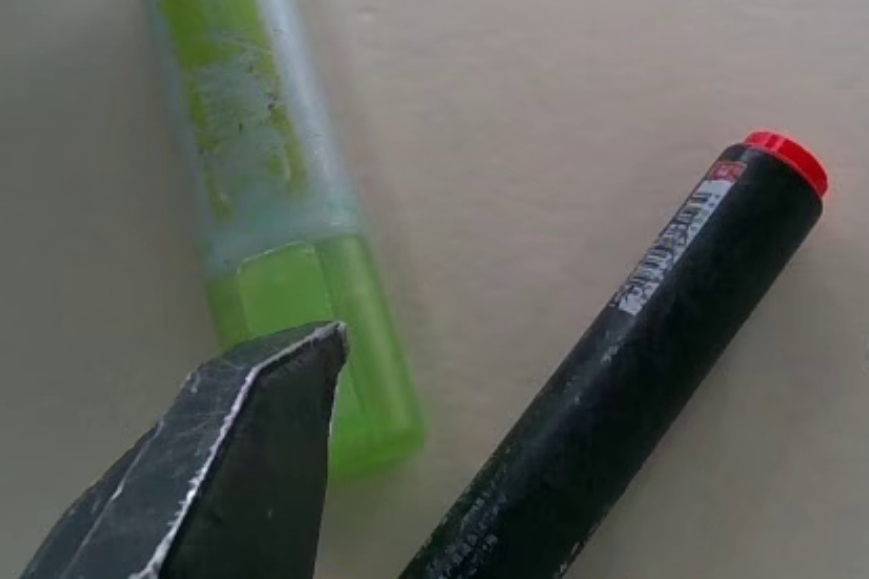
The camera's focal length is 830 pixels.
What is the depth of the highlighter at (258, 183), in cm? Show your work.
True span ≈ 2.4 cm
Endpoints: (199, 202), (341, 158)
Apparent span = sqrt((341 - 199)^2 + (202 - 158)^2) = 149 px
Depth = focal length * true span / apparent span = 830 * 2.4 / 149 = 13.4 cm
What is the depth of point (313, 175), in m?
0.14
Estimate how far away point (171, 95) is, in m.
0.14
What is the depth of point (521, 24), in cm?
15.7
